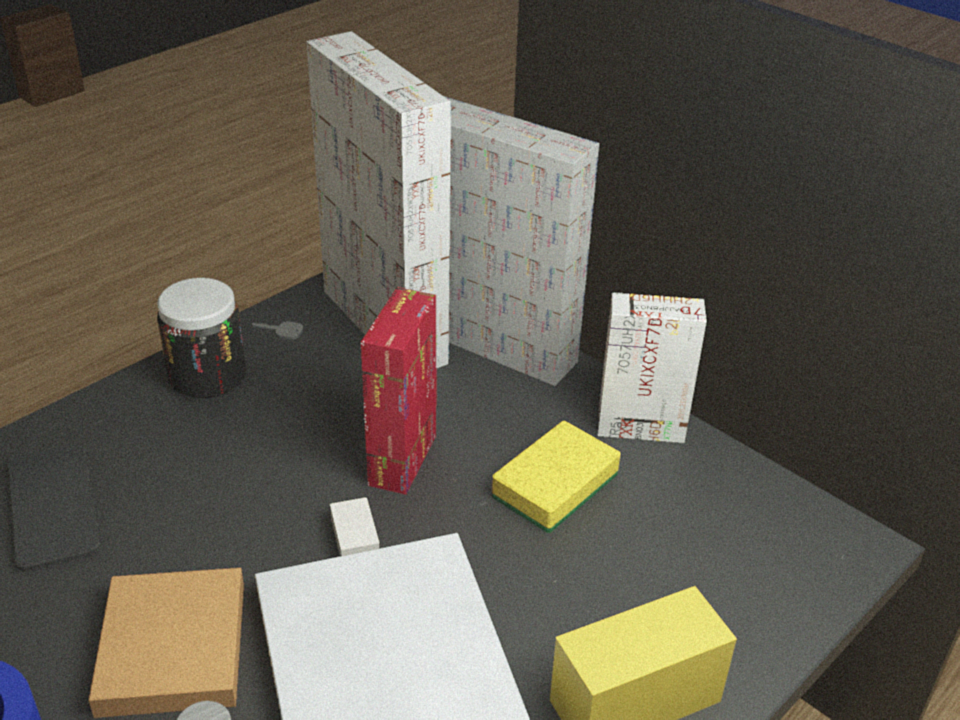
Prompt: As seen in the photo, which lies farther from the camera: the box @ (x=400, y=389) or the spot at (x=697, y=108)?
1. the box @ (x=400, y=389) 2. the spot at (x=697, y=108)
Response: 2. the spot at (x=697, y=108)

Prompt: Relative to the camera, is the spot at (x=541, y=115) nearer than the block @ (x=353, y=527)?
1. Yes 2. No
Response: 2. No

Prompt: From the camera's point of view, which is nearer: the spot at (x=314, y=246) or the jar @ (x=201, y=337)?
1. the spot at (x=314, y=246) 2. the jar @ (x=201, y=337)
Response: 2. the jar @ (x=201, y=337)

Prompt: ok so the sponge @ (x=555, y=476) and the spot at (x=492, y=100), which one is further away from the camera in this shot
1. the sponge @ (x=555, y=476) 2. the spot at (x=492, y=100)
Response: 2. the spot at (x=492, y=100)

